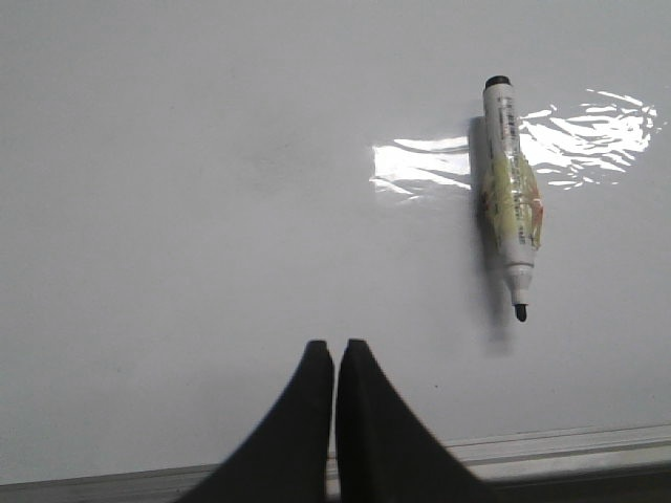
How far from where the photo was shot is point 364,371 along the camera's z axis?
0.096 m

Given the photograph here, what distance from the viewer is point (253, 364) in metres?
0.256

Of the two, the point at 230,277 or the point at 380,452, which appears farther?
the point at 230,277

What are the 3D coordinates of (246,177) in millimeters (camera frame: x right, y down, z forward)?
(-51, -30, 291)

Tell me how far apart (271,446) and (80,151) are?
0.908 feet

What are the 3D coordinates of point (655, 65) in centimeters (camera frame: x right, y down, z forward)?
(18.9, -9.8, 30.8)

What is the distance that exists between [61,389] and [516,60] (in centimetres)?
30.7

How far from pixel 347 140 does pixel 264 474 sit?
0.246 m

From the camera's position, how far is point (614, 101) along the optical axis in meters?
0.302

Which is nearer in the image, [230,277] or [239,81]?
[230,277]

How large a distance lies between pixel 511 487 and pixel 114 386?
0.189 m

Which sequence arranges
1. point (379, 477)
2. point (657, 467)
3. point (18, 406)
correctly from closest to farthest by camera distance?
point (379, 477) → point (657, 467) → point (18, 406)

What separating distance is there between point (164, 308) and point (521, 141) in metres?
0.215

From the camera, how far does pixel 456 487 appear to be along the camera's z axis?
0.064 m

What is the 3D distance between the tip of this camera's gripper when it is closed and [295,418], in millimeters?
36

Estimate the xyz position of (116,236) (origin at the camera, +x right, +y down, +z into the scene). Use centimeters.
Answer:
(-11.9, 0.3, 28.1)

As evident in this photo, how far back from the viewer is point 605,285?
264mm

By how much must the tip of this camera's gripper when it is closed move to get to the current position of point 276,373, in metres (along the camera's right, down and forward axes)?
(-0.029, 0.037, 0.137)

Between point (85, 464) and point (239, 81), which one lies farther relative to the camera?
point (239, 81)

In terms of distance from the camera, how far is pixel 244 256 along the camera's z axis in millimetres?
275

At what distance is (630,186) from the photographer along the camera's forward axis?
283mm

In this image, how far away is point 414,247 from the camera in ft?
0.899

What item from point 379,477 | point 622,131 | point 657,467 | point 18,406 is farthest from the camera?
point 622,131

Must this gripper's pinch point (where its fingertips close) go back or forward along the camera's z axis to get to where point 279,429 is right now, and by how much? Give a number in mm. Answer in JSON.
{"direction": "back", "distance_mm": 39}

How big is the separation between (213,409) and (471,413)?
0.122m

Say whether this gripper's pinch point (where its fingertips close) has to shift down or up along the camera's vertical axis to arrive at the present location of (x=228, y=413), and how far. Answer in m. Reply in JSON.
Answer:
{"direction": "down", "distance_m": 0.054}

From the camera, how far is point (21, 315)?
0.878ft
